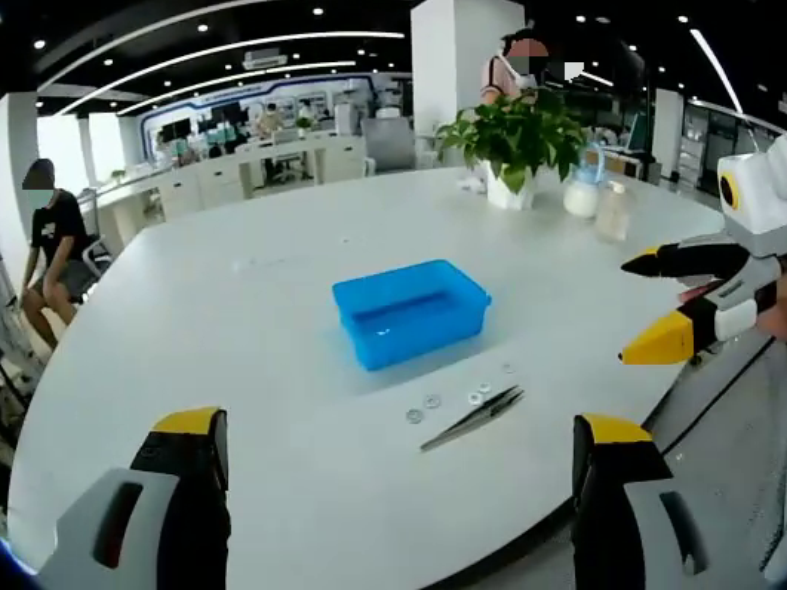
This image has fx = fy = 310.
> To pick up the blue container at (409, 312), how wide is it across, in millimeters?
Probably around 177mm.
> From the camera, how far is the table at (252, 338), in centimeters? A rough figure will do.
39cm.
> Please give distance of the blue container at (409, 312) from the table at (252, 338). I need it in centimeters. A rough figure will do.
~23cm
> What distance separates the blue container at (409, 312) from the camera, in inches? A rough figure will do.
It's 17in away.
